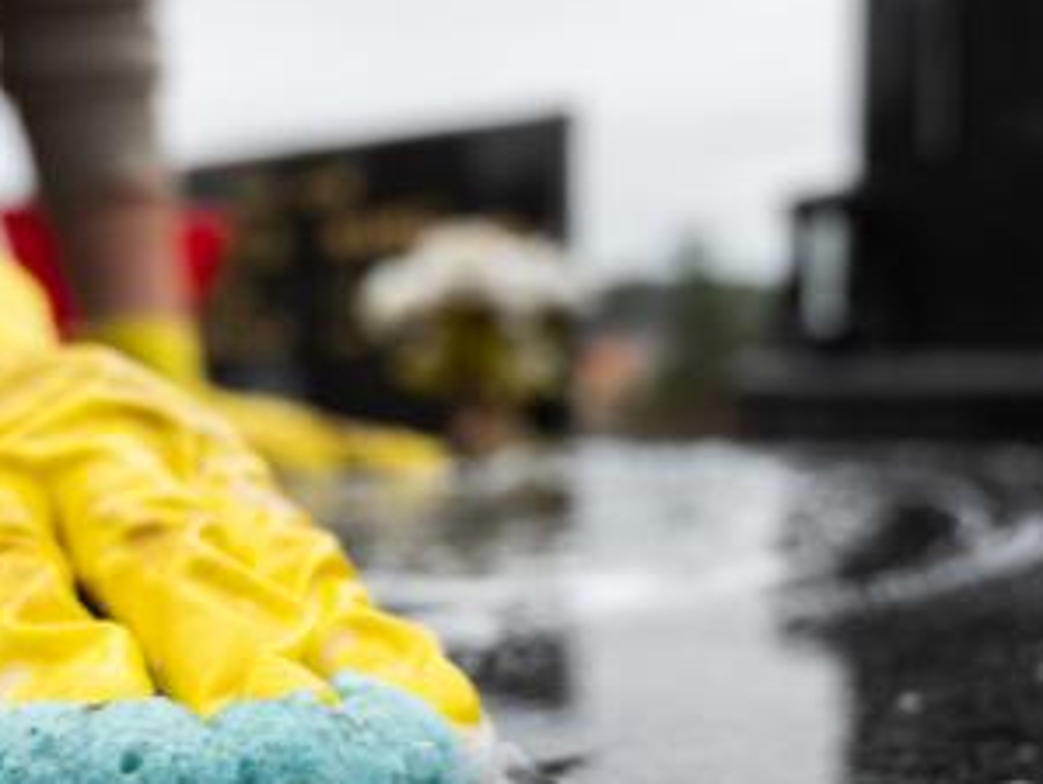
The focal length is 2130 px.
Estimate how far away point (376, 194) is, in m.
3.85
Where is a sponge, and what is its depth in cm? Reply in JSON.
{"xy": [145, 778], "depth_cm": 34.9}
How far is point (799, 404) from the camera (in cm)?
292.4
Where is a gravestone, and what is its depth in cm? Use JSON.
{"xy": [355, 236], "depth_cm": 390.5}
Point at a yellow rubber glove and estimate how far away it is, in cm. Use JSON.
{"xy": [15, 502], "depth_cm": 42.8}
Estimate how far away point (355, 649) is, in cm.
40.4
